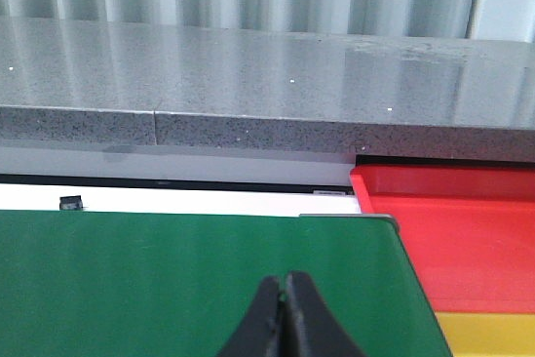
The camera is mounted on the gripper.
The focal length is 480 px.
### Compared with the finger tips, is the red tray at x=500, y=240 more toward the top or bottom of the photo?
Top.

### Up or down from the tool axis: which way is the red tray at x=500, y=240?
Down.

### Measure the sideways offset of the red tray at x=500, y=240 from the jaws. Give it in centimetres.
Right: 21.4 centimeters.

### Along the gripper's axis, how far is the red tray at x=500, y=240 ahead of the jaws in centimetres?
33.8 centimeters.

